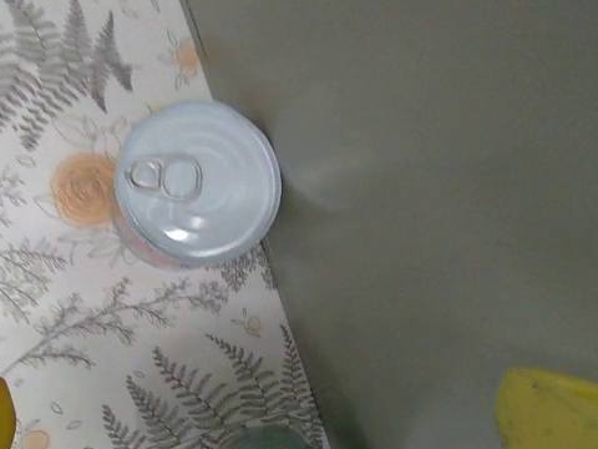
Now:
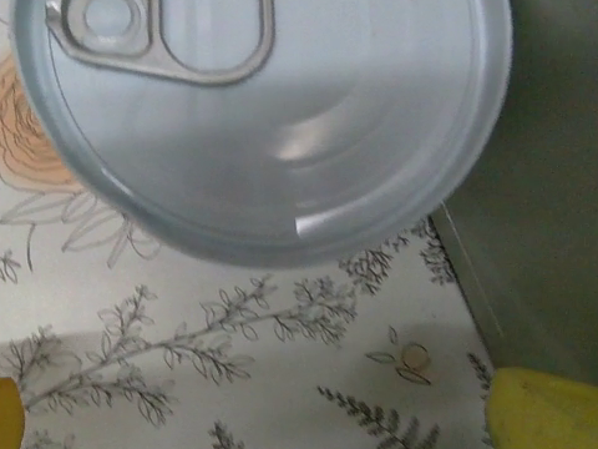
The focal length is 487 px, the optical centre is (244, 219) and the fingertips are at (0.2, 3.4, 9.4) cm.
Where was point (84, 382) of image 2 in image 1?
[93, 322]
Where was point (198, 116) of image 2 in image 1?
[169, 211]
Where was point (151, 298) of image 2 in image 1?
[129, 284]
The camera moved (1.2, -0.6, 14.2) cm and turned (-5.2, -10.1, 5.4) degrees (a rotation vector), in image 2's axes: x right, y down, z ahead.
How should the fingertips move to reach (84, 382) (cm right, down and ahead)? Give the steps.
In image 1: (93, 322)
Lens distortion: small
Without the rotation = (93, 322) rotated by (5.2, 10.1, -5.4) degrees = (192, 283)
Parallax in x = 192 − 84 = 108 px
Pixels from centre = 192 − 244 = -52 px
Depth = (focal length × move right − pixels from centre × move ahead) / parallax = (487 × 1.2 − (-52) × 14.2) / 108 = (584.4 − (-738.4)) / 108 = 1322.8 / 108 = 12.2 cm
Right of the camera = (x − centre x) × depth / focal length = (84 − 244) × 12.2 / 487 = -4.0 cm
Down from the camera = (y − centre y) × depth / focal length = (382 − 219) × 12.2 / 487 = 4.1 cm
From the fingertips = (right, down, depth) − fingertips = (-4.0, 4.1, 12.2) − (0.2, 3.4, 9.4) = (-4.2, 0.7, 2.8) cm
Would closing now pinch that exact spot? no
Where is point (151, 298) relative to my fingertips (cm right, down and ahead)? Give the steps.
In image 1: (129, 284)
Lens distortion: small
Without the rotation = (129, 284) rotated by (5.2, 10.1, -5.4) degrees = (222, 245)
Parallax in x = 222 − 151 = 71 px
Pixels from centre = 222 − 244 = -22 px
Depth = (focal length × move right − pixels from centre × move ahead) / parallax = (487 × 1.2 − (-22) × 14.2) / 71 = (584.4 − (-312.4)) / 71 = 896.8 / 71 = 12.6 cm
Right of the camera = (x − centre x) × depth / focal length = (151 − 244) × 12.6 / 487 = -2.4 cm
Down from the camera = (y − centre y) × depth / focal length = (298 − 219) × 12.6 / 487 = 2.0 cm
From the fingertips = (right, down, depth) − fingertips = (-2.4, 2.0, 12.6) − (0.2, 3.4, 9.4) = (-2.6, -1.4, 3.2) cm
Would closing now pinch that exact spot? no
